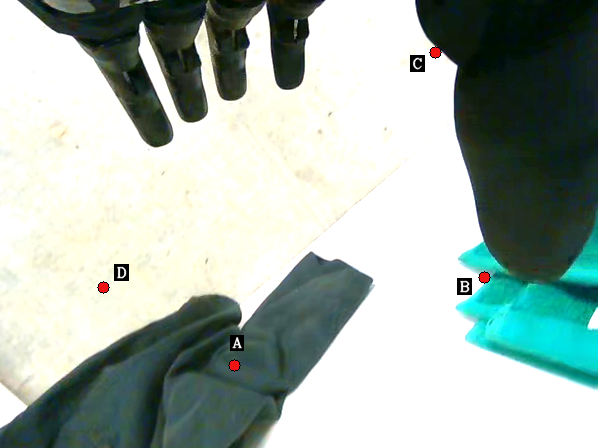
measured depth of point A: 0.318m
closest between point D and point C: point D
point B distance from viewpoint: 0.273m
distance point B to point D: 0.573m
